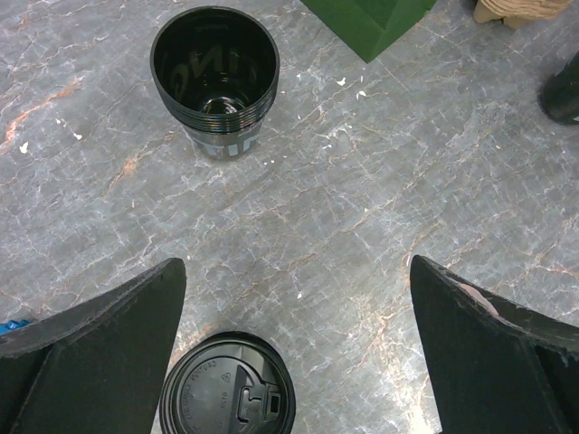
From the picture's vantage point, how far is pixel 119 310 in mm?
96

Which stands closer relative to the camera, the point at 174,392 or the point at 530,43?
the point at 174,392

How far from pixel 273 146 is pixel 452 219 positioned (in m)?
0.195

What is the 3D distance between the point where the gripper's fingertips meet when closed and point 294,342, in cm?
22.1

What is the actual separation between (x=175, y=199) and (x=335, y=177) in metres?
0.155

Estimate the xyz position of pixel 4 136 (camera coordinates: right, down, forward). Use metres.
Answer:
(-0.264, -0.074, 0.367)

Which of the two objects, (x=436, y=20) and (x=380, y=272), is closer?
(x=380, y=272)

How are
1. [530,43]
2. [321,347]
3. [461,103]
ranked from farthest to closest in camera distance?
[530,43]
[461,103]
[321,347]

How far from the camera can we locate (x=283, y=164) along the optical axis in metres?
0.387

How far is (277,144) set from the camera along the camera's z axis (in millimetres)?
391

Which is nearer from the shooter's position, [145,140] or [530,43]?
[145,140]

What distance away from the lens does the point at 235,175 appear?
38.0cm

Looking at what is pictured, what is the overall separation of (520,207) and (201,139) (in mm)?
330

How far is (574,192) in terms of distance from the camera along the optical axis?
1.357 ft

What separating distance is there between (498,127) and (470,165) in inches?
2.35

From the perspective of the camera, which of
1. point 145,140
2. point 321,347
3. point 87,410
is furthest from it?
point 145,140

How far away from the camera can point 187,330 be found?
0.343 m

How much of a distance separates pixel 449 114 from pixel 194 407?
0.373 m

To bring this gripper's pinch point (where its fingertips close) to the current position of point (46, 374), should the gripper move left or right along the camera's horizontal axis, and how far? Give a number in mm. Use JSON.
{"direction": "left", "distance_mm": 45}

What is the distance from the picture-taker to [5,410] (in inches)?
2.37

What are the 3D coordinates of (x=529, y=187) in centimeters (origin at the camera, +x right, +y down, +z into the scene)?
(25.8, -3.2, 40.9)

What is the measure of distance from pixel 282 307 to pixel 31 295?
0.216 meters

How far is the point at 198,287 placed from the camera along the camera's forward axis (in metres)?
0.352

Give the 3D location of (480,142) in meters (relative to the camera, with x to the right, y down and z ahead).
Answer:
(0.207, -0.081, 0.416)

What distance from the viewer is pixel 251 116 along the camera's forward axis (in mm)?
277

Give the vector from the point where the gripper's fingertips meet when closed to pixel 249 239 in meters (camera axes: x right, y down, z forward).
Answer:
(-0.040, 0.002, 0.218)

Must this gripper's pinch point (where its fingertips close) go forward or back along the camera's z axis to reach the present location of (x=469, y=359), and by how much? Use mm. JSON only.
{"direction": "back", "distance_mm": 54}
